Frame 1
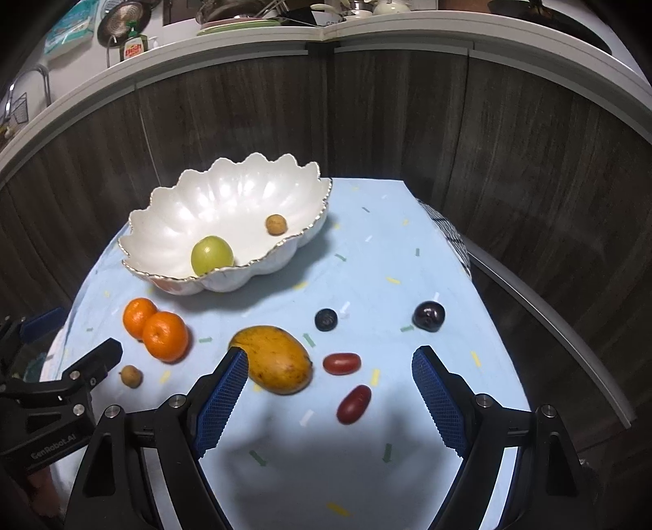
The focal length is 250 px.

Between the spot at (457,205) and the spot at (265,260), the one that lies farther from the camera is the spot at (457,205).
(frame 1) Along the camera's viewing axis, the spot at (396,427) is 161 millimeters out.
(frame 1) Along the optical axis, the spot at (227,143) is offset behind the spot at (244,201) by 101 millimeters.
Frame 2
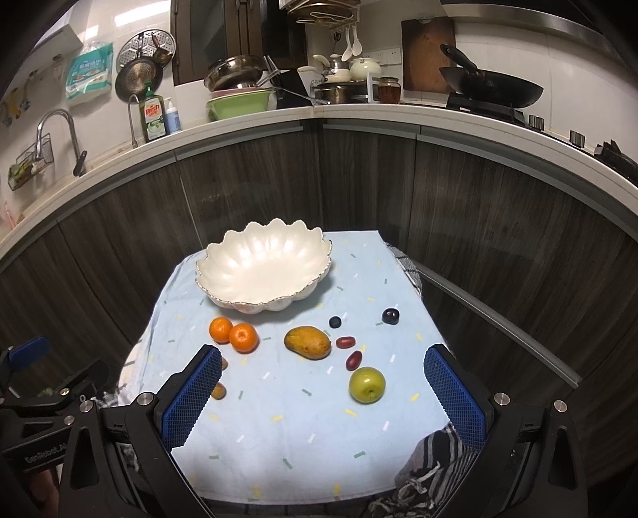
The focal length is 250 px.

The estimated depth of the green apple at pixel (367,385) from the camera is 284 millimeters.
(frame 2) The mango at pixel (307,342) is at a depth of 354 millimeters.
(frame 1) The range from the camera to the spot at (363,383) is 188 millimeters.
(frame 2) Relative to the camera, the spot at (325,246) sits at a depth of 503 millimeters.
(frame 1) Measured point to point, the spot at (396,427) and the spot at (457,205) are 367 millimeters apart.
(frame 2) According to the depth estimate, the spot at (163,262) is 619 millimeters from the camera.
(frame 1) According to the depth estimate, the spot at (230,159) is 503 millimeters from the camera.
